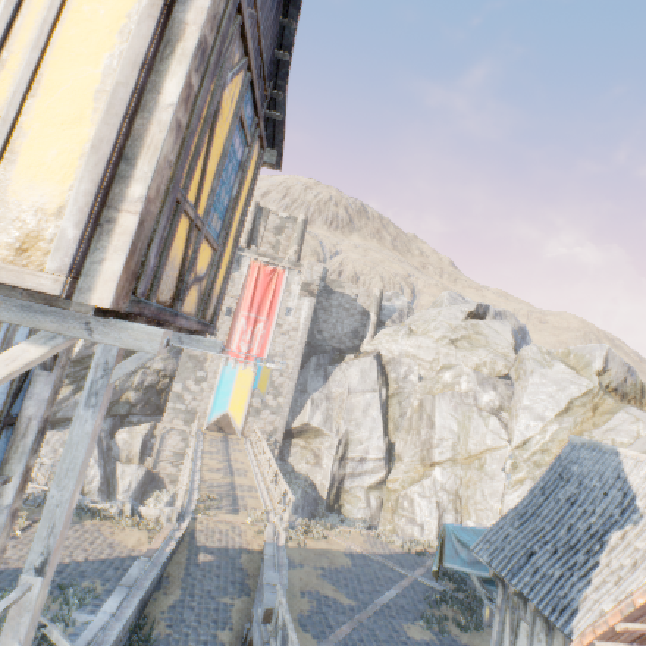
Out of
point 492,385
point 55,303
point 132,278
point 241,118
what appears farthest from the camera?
point 492,385

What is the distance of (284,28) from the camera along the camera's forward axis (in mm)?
6544

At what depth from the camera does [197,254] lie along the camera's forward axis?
4.92m

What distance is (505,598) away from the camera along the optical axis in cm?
1065

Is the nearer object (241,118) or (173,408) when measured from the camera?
(241,118)

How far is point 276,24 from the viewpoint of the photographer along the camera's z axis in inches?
248

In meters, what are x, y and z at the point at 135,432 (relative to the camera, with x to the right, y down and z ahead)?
(-13.75, 7.85, 37.63)

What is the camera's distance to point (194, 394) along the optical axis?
37467 mm

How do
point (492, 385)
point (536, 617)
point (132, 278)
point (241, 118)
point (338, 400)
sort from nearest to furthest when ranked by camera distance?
1. point (132, 278)
2. point (241, 118)
3. point (536, 617)
4. point (492, 385)
5. point (338, 400)

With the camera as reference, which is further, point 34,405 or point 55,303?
point 34,405

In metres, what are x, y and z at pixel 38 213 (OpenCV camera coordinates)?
(-1.85, -0.74, 3.19)

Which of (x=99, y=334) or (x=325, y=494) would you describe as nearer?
(x=99, y=334)

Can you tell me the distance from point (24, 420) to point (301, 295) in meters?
33.5

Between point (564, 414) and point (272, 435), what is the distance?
71.2ft

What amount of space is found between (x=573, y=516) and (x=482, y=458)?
23.0 metres

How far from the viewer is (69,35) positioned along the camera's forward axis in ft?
10.8

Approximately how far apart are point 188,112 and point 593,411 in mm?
35148

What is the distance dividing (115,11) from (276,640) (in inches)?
537

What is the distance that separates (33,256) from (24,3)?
1830mm

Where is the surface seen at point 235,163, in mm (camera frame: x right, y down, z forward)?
(-1050, -1969, 5665)

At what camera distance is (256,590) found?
16.4m

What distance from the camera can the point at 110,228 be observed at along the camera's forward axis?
3.30m

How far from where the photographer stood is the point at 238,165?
5.84 metres
